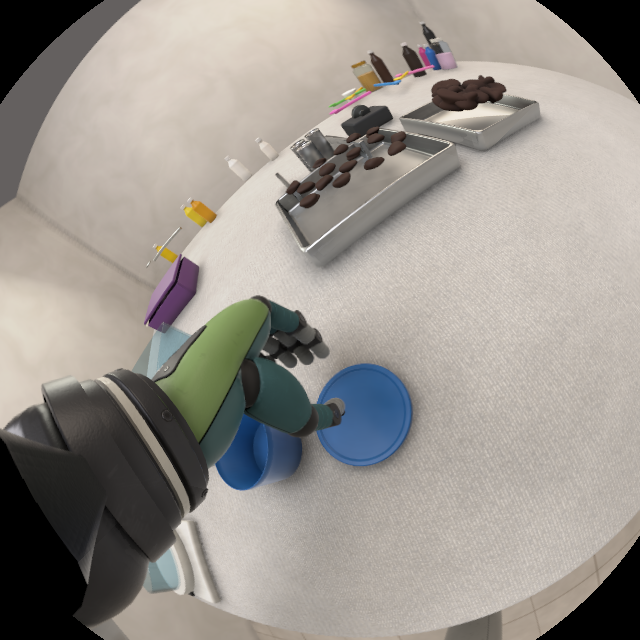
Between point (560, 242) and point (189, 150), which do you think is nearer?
point (560, 242)

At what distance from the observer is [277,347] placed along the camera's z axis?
0.206 meters

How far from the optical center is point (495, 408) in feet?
0.485

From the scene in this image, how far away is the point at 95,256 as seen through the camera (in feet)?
4.824

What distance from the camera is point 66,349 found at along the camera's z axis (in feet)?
2.995

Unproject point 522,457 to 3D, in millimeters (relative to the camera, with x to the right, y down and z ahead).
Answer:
(166, 112, 114)

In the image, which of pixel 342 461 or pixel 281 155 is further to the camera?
pixel 281 155

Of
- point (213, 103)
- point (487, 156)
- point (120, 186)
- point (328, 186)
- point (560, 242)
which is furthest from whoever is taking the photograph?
point (120, 186)

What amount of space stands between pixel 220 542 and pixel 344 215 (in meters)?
0.583

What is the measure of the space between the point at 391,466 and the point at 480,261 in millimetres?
228

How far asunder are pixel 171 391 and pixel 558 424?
260 millimetres

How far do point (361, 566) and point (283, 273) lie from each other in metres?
0.430

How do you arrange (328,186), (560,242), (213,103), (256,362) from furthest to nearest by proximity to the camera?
(213,103), (328,186), (560,242), (256,362)

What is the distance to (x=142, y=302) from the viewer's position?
1830mm

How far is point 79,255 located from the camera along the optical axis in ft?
4.207

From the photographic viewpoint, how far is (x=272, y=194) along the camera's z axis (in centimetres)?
62.2

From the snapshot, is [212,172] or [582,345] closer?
[582,345]

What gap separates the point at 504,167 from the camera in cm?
22.0

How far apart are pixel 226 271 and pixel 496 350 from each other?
0.573 meters

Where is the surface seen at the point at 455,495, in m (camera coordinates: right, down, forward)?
(0.114, 0.148, 0.133)

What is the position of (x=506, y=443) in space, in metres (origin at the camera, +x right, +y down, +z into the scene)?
(0.154, 0.102, 0.129)

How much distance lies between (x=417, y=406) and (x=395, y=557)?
0.156m

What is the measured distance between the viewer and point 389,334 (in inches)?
9.37
